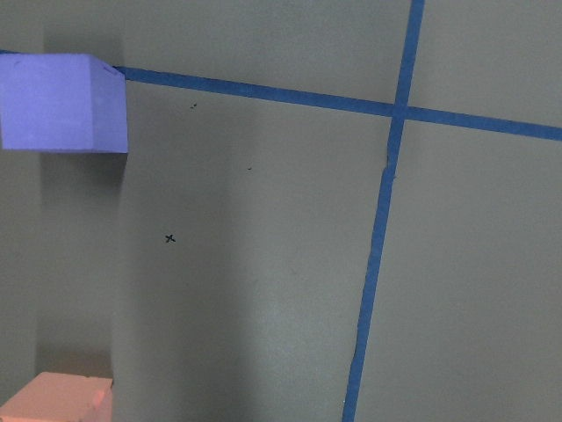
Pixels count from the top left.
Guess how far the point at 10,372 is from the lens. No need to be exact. Roughly 34 cm.
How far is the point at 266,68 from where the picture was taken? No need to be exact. 31 cm from the camera.
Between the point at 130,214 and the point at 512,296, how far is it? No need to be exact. That's roughly 32 cm.
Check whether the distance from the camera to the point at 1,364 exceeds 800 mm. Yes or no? no
